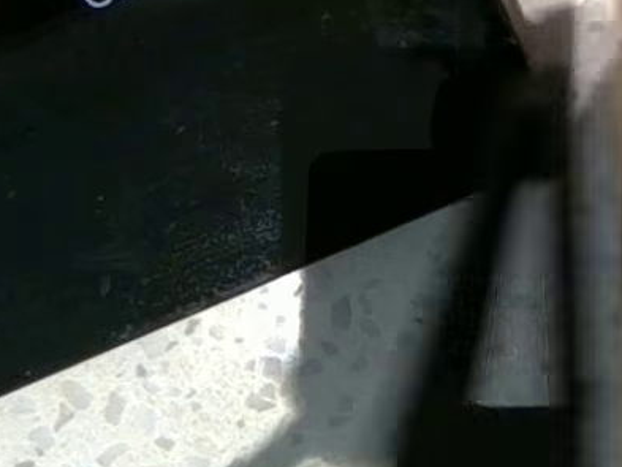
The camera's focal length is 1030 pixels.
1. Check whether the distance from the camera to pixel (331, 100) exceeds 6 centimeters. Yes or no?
yes
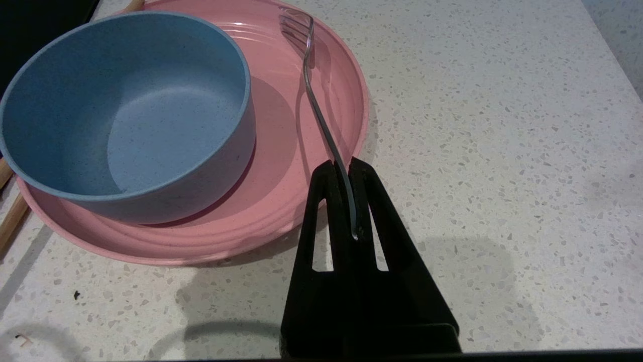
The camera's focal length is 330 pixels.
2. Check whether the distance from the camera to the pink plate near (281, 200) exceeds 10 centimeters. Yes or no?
yes
